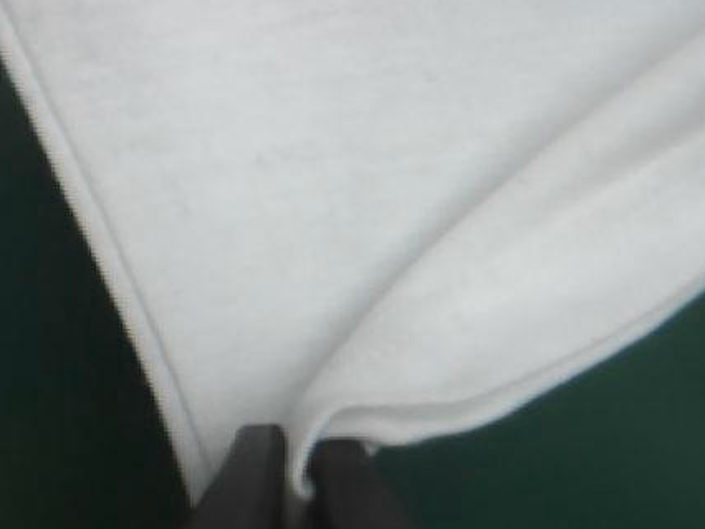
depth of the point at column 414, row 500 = 16.1 cm.
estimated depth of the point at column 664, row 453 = 17.5 cm.
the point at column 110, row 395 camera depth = 14.3 cm.
